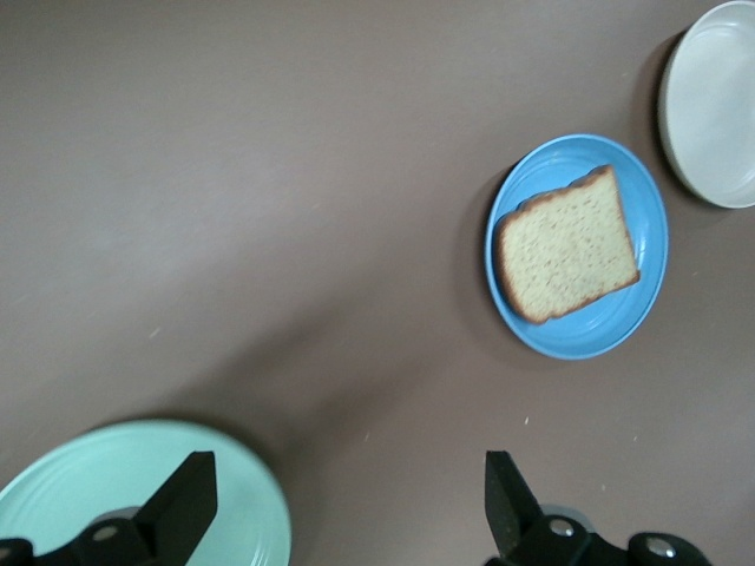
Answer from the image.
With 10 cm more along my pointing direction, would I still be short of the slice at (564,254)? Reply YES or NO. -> YES.
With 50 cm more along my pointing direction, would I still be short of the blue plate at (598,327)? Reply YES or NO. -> NO.
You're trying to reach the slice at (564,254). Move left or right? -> Right.
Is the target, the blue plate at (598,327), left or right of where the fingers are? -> Right.
